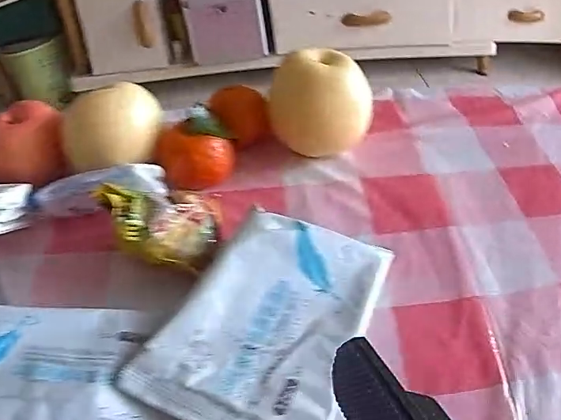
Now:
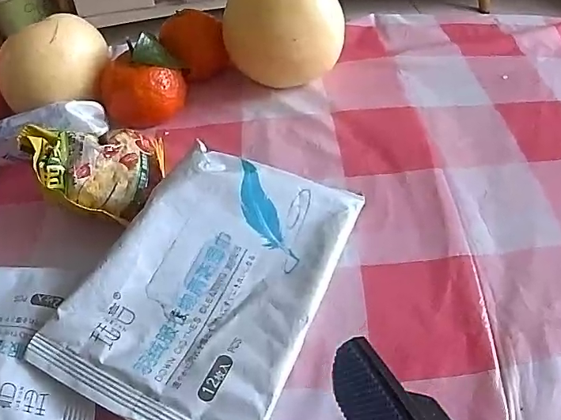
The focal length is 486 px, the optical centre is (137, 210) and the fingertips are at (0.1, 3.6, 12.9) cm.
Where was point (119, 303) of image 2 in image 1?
[200, 338]
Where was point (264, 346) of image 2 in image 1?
[321, 370]
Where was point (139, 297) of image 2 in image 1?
[217, 333]
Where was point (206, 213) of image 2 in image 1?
[268, 264]
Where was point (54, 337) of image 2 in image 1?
[145, 367]
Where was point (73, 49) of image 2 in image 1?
[137, 117]
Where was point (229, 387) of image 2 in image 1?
[297, 404]
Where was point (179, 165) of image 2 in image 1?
[243, 224]
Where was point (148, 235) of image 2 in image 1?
[221, 282]
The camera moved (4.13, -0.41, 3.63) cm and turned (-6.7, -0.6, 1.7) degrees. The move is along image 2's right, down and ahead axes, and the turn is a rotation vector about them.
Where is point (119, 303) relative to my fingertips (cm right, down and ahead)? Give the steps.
Match in image 1: (200, 338)
Lens distortion: small
Corrected for the turn = (200, 338) rotated by (6.7, 0.6, -1.7) degrees = (207, 277)
Disparity in x = 207 - 119 = 88 px
Pixels from centre = 207 - 137 = 70 px
Depth = (focal length * move right - pixels from centre * move ahead) / disparity = (486 * 4.13 - 70 * 3.63) / 88 = (2007.18 - 254.1) / 88 = 1753.08 / 88 = 19.9 cm
Right of the camera = (x - centre x) * depth / focal length = (119 - 137) * 19.9 / 486 = -0.7 cm
Down from the camera = (y - centre y) * depth / focal length = (303 - 210) * 19.9 / 486 = 3.8 cm
Offset = (right, down, depth) - fingertips = (-0.7, 3.8, 19.9) - (0.1, 3.6, 12.9) = (-0.8, 0.2, 7.0) cm
If I closed now, would that point be between the fingertips? no
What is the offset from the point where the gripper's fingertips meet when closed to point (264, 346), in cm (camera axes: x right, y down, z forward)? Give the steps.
Match in image 1: (321, 370)
Lens distortion: too large to triangulate
Depth: about 17.0 cm
Right of the camera: about 4.7 cm
Down from the camera: about 5.0 cm
Offset = (right, down, depth) - fingertips = (4.7, 5.0, 17.0) - (0.1, 3.6, 12.9) = (4.6, 1.4, 4.1) cm
If I closed now, would that point be between the fingertips? no
